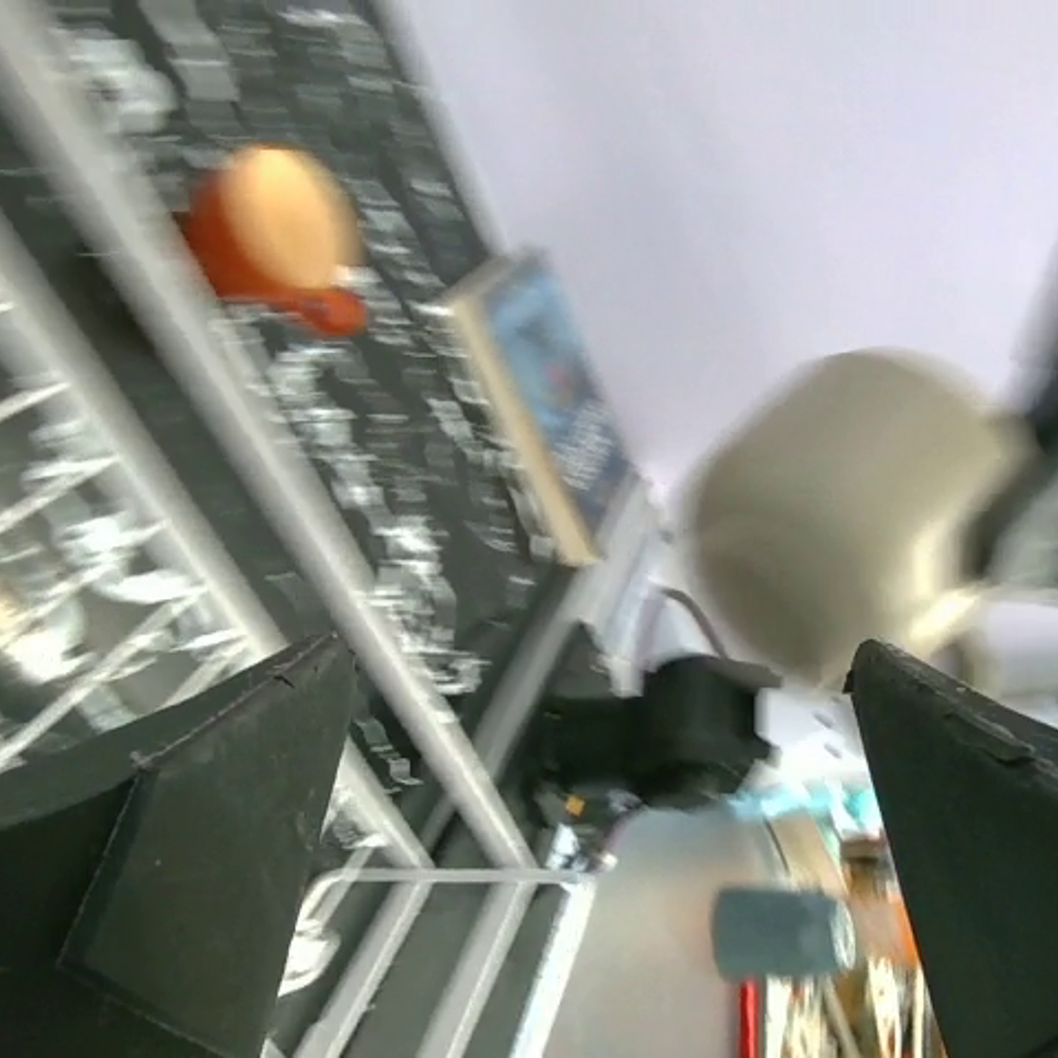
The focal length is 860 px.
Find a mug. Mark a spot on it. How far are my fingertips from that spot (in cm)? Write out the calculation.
Where the fingertips would meet: pixel (604, 648), depth ≈ 14.9 cm
Mug: pixel (272, 225), depth ≈ 35.1 cm
Ahead = object depth - fingertip depth = 35.1 - 14.9 = 20.2 cm
Right of the fingertips ≈ -14.0 cm
Down from the fingertips ≈ -14.7 cm
Distance = sqrt(ahead^2 + right^2 + down^2) = sqrt(20.2^2 + (-14.0)^2 + (-14.7)^2) = 28.6 cm
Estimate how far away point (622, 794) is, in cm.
54.1
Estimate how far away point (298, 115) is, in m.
0.458
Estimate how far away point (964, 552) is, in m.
0.165
